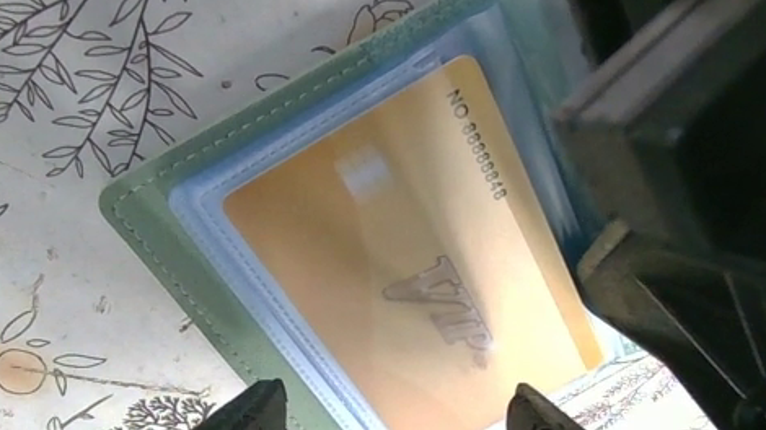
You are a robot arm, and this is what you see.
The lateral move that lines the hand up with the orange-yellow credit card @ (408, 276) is 0.003 meters right.
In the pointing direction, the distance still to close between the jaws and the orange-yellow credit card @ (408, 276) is 0.017 meters.
